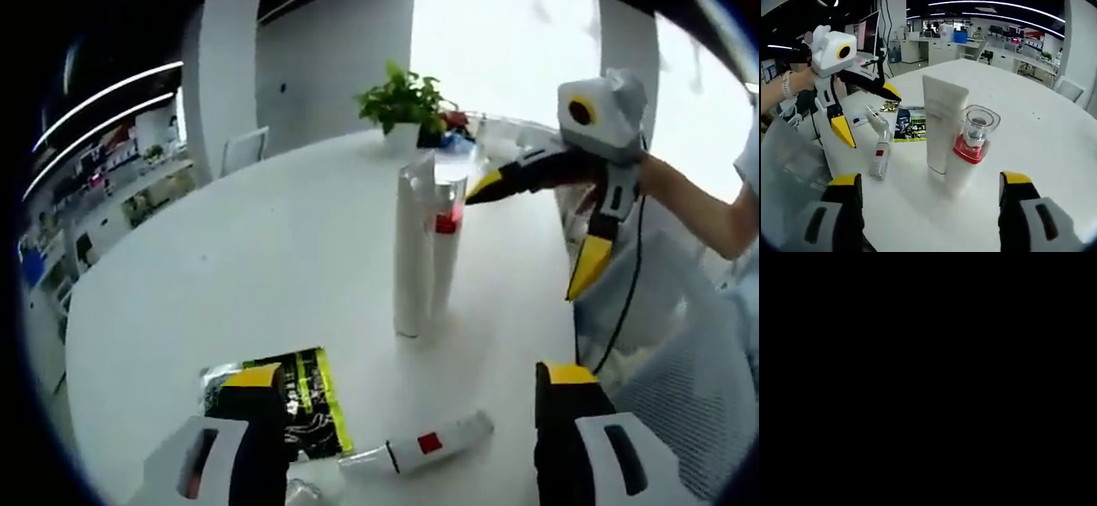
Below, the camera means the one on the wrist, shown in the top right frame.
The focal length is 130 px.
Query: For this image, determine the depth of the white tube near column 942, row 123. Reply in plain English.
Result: 15.5 cm.
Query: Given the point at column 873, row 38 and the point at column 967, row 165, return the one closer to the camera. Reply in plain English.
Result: The closer one is the point at column 967, row 165.
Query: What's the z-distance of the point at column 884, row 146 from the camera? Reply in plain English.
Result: Estimated at 27.0 cm.
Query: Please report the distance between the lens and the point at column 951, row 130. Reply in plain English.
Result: Close to 15.2 cm.
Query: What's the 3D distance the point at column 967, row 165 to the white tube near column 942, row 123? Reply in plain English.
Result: It comes to 5.8 cm.
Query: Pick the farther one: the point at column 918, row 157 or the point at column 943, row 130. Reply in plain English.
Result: The point at column 918, row 157 is farther.
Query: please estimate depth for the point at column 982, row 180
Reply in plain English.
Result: I'd estimate 23.3 cm.
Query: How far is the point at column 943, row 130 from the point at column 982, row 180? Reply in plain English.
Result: Best guess: 15.6 cm.
